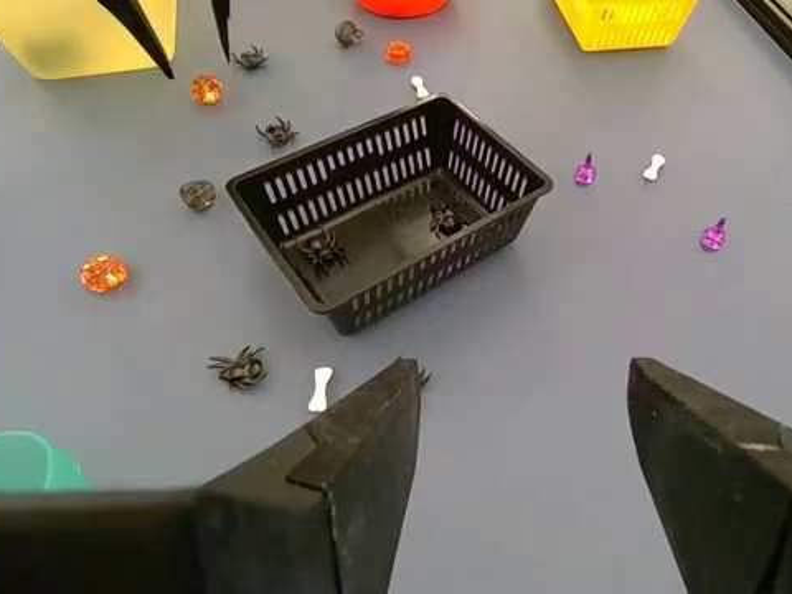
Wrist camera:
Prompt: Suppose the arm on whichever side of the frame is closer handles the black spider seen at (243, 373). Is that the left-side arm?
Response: yes

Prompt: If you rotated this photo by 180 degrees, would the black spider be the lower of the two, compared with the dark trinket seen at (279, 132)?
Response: no

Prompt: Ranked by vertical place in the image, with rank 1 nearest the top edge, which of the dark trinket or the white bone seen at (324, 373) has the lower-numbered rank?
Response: the dark trinket

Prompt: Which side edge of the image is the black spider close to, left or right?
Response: left

